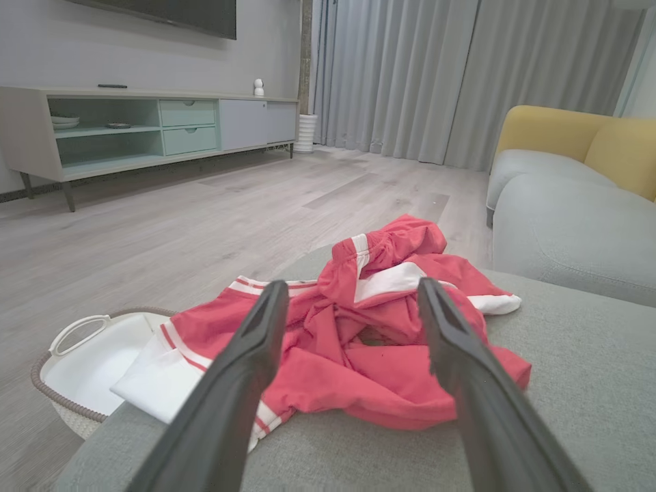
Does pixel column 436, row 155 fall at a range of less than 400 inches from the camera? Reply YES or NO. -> YES
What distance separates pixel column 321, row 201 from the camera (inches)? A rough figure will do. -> Its depth is about 79 inches.
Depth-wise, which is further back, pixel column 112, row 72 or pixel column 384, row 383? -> Looks like pixel column 112, row 72.
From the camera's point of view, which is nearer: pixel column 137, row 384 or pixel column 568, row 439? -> Should be pixel column 568, row 439.
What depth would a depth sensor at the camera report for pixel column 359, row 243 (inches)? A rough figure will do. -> 11 inches.
